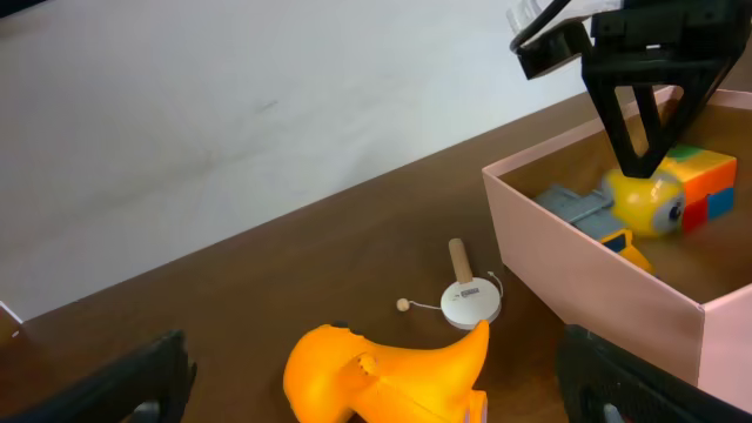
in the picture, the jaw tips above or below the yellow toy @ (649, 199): Below
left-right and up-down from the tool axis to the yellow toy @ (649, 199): Right 0.207m, then down 0.046m
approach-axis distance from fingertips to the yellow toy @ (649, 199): 0.193m
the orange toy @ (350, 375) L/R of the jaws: Left
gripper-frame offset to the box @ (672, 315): Right 0.138m, then down 0.048m, then forward 0.066m
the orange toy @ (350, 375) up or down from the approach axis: Down
